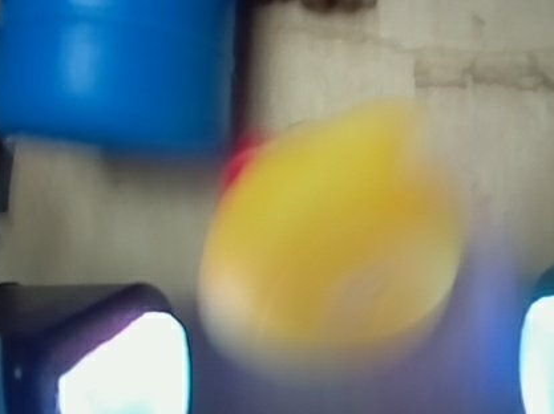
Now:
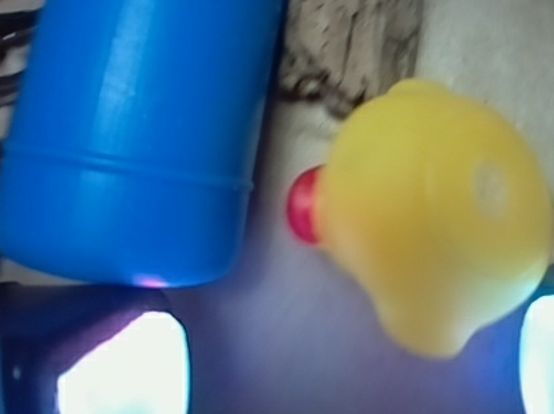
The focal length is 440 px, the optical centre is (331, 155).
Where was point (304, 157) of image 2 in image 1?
[285, 51]
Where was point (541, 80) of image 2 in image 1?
out of view
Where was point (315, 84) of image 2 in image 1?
out of view
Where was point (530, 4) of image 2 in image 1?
out of view
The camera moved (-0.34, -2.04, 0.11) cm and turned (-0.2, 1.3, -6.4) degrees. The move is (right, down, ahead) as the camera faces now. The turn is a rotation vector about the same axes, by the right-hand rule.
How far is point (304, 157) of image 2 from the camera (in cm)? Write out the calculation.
In image 1: (285, 51)
Lens distortion: small
Corrected for the turn = (285, 51) rotated by (0.2, -1.3, 6.4) degrees = (287, 44)
Disparity in y = 44 - 157 = -113 px
Pixels from centre = 44 - 155 = -111 px
Depth = (focal length * move down - pixels from centre * move ahead) / disparity = (440 * (-2.04) - (-111) * 0.11) / (-113) = (-897.6 - (-12.21)) / (-113) = -885.39 / (-113) = 7.8 cm
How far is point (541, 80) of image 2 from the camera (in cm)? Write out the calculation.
In image 1: out of view, so can't triangulate
Estimated depth: about 7.1 cm
